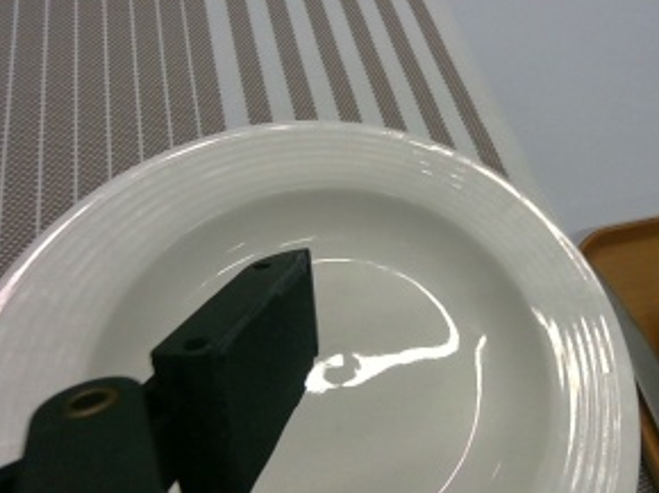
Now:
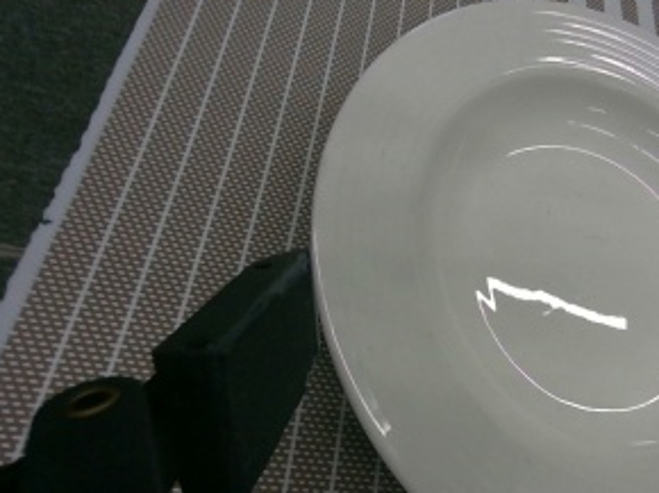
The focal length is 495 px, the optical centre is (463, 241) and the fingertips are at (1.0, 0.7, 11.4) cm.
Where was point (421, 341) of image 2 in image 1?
out of view
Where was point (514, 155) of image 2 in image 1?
[212, 280]
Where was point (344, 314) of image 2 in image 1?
out of view
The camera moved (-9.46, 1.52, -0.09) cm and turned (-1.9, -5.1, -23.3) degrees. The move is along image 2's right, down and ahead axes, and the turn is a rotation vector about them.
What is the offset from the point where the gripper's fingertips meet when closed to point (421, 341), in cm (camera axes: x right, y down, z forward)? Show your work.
Match in image 1: out of view, so can't triangulate
Depth ≈ 13.8 cm
Right of the camera = (x − centre x) × depth ÷ focal length = (421 − 463) × 13.8 ÷ 495 = -1.2 cm
Down from the camera = (y − centre y) × depth ÷ focal length = (341 − 241) × 13.8 ÷ 495 = 2.8 cm
From the fingertips = (right, down, depth) − fingertips = (-1.2, 2.8, 13.8) − (1.0, 0.7, 11.4) = (-2.2, 2.1, 2.4) cm
Between the fingers? no
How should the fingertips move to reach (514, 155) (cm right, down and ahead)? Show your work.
Match in image 1: (212, 280)
Lens distortion: small
Corrected for the turn = (212, 280) rotated by (1.9, 5.1, 23.3) degrees = (272, 173)
Shift in x = 272 − 514 = -242 px
Pixels from centre = 272 − 463 = -191 px
Depth = (focal length × move right − pixels from centre × move ahead) ÷ shift = (495 × (-9.46) − (-191) × (-0.09)) ÷ (-242) = (-4682.7 − 17.19) ÷ (-242) = -4699.89 ÷ (-242) = 19.4 cm
Right of the camera = (x − centre x) × depth ÷ focal length = (514 − 463) × 19.4 ÷ 495 = 2.0 cm
Down from the camera = (y − centre y) × depth ÷ focal length = (155 − 241) × 19.4 ÷ 495 = -3.4 cm
From the fingertips = (right, down, depth) − fingertips = (2.0, -3.4, 19.4) − (1.0, 0.7, 11.4) = (1.0, -4.1, 8.0) cm
Between the fingers? no
